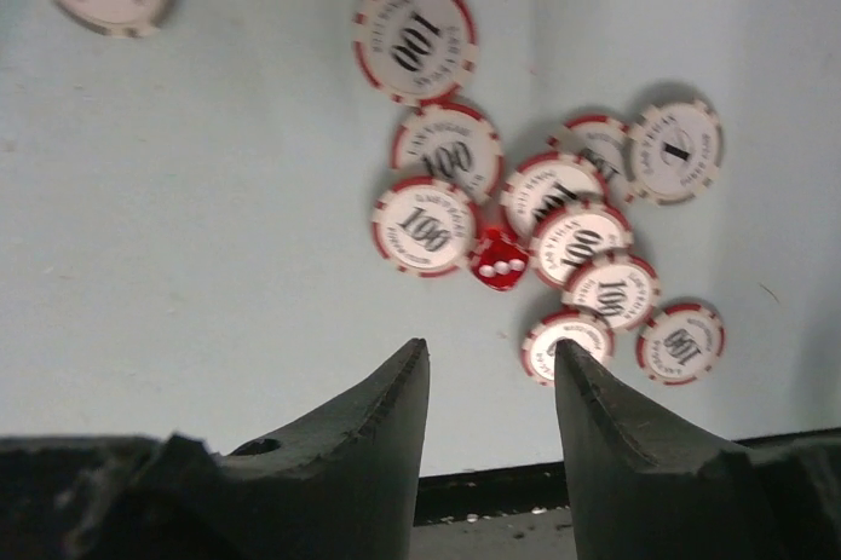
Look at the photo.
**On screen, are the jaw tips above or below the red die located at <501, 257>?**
below

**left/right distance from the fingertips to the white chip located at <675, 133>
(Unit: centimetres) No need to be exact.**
right 7

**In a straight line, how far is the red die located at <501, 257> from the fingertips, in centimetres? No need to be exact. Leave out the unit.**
5

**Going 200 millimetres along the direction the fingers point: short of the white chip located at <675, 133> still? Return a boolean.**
false

